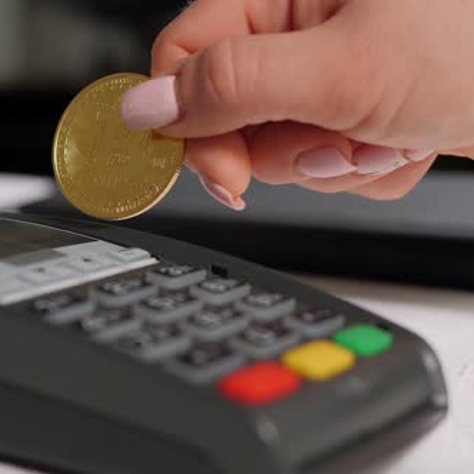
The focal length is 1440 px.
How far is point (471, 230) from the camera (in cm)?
44.4
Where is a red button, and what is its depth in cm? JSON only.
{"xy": [260, 384], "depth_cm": 29.4}
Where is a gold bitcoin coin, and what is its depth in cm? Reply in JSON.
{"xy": [112, 154], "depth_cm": 39.6}
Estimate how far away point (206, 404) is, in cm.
29.0
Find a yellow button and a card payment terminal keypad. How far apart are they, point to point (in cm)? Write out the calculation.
Yellow button: pixel (319, 360), depth ≈ 30.8 cm
Card payment terminal keypad: pixel (214, 329), depth ≈ 31.6 cm
Offset across the image ≈ 2.3 cm
Depth offset = 31.6 - 30.8 = 0.8 cm
Total distance = √(offset across the image² + depth offset²) = √(2.3² + 0.8²) = 2.4 cm
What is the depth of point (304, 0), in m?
0.398
